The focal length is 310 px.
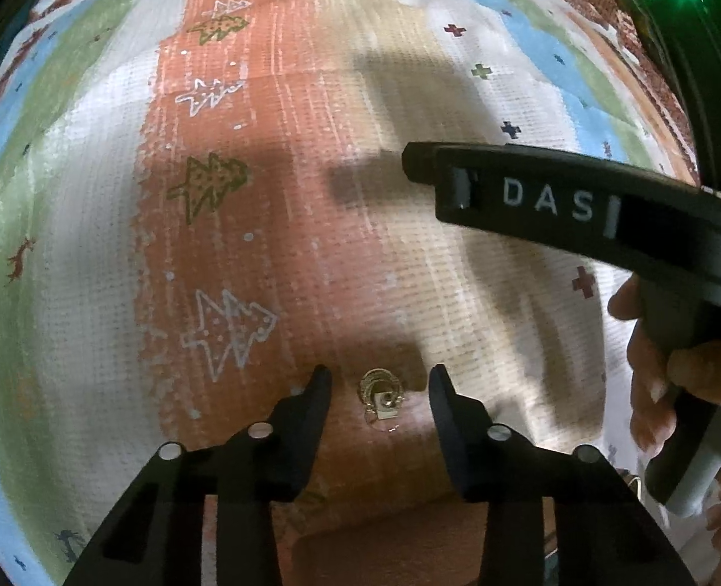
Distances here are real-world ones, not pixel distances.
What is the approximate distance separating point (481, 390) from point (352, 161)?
0.13 meters

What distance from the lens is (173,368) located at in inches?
4.29

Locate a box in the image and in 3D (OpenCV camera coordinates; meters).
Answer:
(389, 560), at (0.009, 0.105, 0.088)

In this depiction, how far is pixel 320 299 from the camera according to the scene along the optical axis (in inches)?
5.05

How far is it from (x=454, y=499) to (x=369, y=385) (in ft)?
0.24

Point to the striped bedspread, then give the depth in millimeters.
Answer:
(254, 229), 129 millimeters

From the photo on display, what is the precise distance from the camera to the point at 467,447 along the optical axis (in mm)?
71

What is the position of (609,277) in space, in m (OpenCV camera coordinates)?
(0.175, -0.013, 0.167)

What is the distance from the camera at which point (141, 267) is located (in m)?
0.12

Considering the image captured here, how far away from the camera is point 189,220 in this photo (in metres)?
0.12

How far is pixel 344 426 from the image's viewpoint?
0.12 metres

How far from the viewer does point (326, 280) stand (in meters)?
0.13

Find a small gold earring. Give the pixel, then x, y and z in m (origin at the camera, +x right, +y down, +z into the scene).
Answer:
(383, 395), at (0.009, 0.043, 0.125)

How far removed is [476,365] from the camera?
0.444 ft

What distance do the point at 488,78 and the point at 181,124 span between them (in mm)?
214

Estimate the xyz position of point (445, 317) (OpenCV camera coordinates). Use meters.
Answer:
(0.039, 0.011, 0.138)

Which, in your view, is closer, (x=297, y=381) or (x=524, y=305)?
(x=297, y=381)

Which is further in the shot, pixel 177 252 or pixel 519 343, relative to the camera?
pixel 519 343

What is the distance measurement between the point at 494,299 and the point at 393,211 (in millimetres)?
66

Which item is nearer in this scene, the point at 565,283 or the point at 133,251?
the point at 133,251
